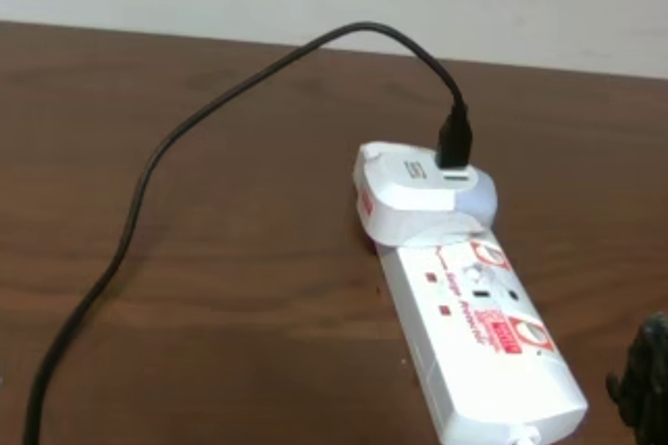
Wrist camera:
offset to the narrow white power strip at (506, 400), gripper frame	right: 0.10m / down: 0.14m / forward: 0.14m
